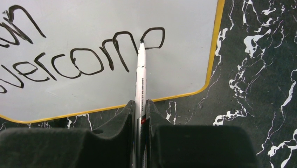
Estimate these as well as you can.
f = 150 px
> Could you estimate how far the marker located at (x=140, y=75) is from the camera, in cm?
About 14 centimeters.
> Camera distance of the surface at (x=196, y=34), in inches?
About 6 inches.
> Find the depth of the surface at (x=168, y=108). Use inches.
About 11 inches.
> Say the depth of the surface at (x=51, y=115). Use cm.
About 26 centimeters.
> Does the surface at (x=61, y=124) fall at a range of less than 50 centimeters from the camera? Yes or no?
Yes.
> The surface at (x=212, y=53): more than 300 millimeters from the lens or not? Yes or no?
No.
